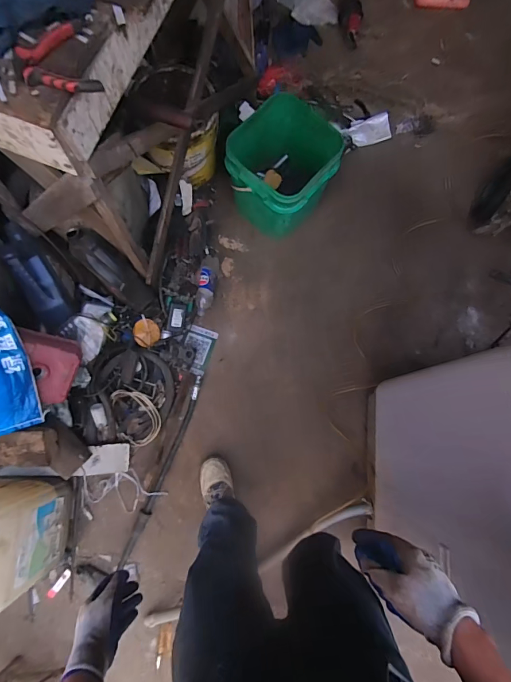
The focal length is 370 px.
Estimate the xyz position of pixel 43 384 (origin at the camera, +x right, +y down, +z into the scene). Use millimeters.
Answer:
(-589, 122, 1042)

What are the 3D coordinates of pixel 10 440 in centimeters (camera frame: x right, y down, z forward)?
(-67.8, 27.4, 103.4)

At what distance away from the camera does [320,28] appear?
1.611m

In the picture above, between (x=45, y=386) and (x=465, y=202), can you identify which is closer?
(x=45, y=386)

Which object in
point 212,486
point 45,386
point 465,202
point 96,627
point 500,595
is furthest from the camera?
point 465,202

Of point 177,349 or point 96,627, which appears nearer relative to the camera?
point 96,627

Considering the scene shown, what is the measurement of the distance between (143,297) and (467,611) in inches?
43.96

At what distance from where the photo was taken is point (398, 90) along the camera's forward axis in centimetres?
158.7

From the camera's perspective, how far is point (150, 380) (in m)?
1.286

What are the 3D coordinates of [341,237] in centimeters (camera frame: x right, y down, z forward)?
(32.7, -39.2, 141.5)

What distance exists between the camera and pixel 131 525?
1.220m

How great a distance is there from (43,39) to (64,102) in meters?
0.099

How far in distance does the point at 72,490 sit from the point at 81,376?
36.9cm

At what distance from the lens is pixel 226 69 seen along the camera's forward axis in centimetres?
133.9

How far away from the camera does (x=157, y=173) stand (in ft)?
4.369

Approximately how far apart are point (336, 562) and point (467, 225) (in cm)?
130.0

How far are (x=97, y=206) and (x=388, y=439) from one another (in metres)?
0.950

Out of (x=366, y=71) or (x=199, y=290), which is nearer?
(x=199, y=290)

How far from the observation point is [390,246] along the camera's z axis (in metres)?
1.410

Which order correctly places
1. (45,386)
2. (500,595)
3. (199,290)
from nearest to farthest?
(500,595)
(45,386)
(199,290)

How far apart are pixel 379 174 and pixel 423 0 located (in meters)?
0.863

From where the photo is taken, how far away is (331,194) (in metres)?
1.449

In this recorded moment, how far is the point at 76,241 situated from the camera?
109.0 cm
